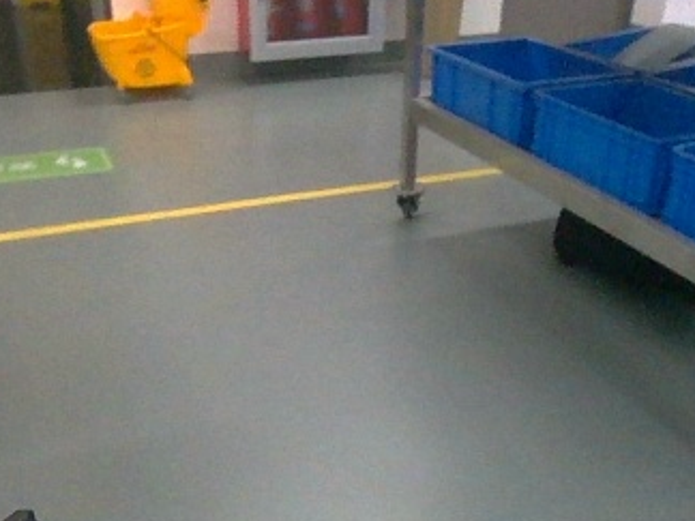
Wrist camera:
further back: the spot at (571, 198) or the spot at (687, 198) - The spot at (571, 198).
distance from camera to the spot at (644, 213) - 1.87 meters.
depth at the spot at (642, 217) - 1.85 meters.
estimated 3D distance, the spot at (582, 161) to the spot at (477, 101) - 0.46 meters.
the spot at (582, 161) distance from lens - 2.04 meters.
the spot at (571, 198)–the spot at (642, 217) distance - 0.22 meters.
